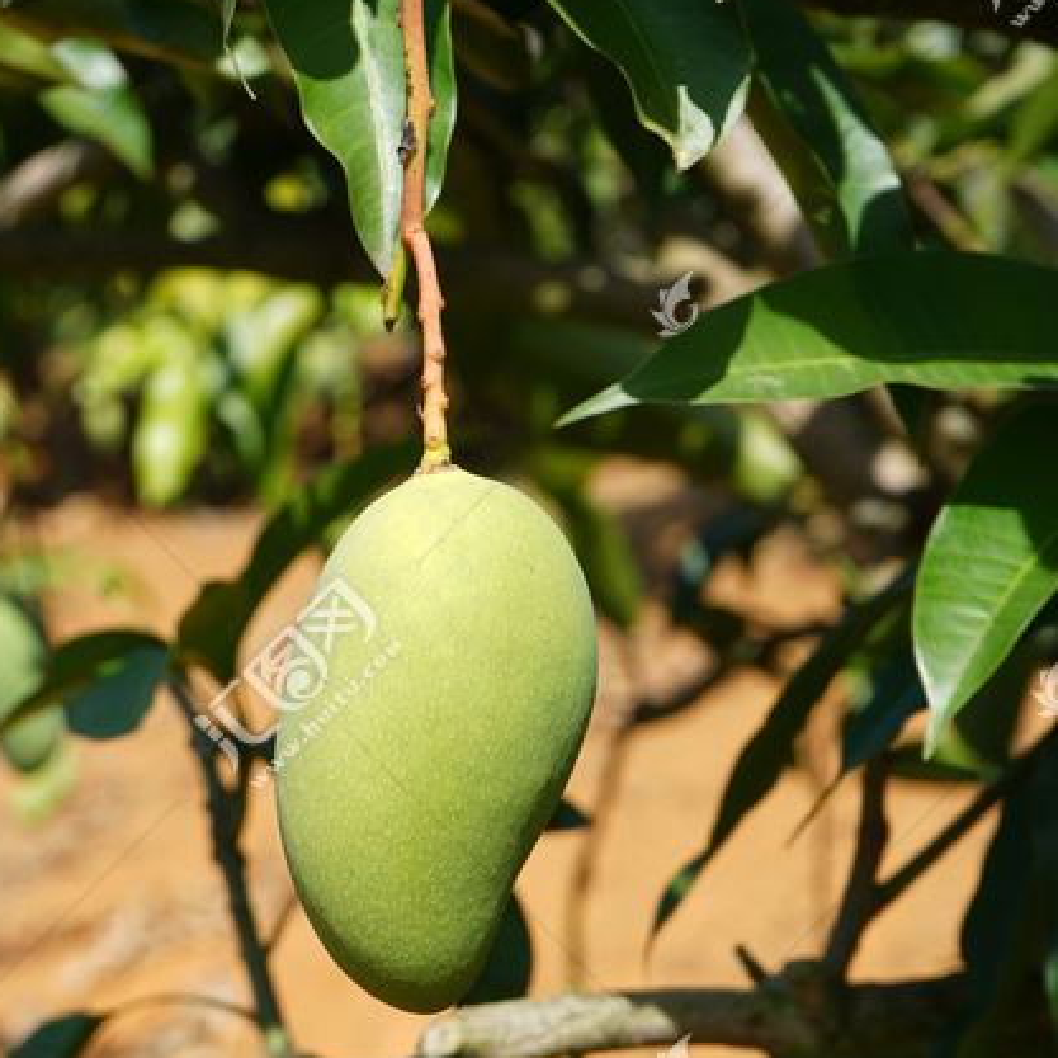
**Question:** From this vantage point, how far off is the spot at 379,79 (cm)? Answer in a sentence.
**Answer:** Measured from the camera, the spot at 379,79 is 58.4 cm away.

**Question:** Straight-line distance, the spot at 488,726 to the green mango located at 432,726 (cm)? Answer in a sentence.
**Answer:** Between the spot at 488,726 and the green mango located at 432,726, the distance is 1.2 cm.

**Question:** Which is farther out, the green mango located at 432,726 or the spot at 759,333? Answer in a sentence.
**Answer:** Of the green mango located at 432,726 and the spot at 759,333, the more remote from the camera is the spot at 759,333.

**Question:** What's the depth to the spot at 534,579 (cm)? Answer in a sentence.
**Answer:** In camera coordinates, the spot at 534,579 has a depth of 52.7 cm.

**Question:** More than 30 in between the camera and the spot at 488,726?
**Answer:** No

